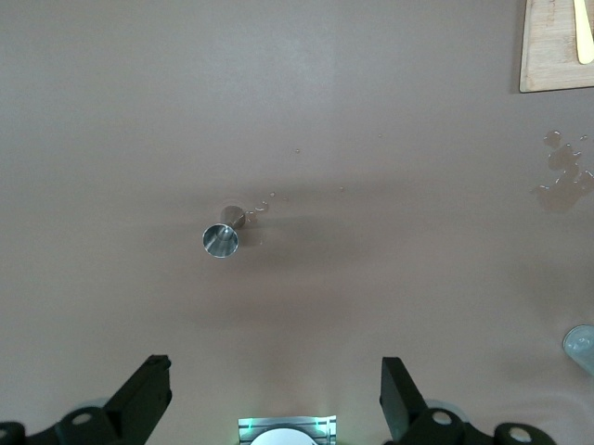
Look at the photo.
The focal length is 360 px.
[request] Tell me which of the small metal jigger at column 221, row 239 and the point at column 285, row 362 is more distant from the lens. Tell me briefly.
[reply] Farther: the point at column 285, row 362
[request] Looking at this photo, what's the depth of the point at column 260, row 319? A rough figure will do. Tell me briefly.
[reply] Roughly 65 centimeters.
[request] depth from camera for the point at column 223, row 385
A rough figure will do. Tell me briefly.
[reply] Approximately 69 centimeters.
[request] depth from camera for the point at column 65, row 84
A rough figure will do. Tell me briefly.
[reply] 52 centimeters from the camera.
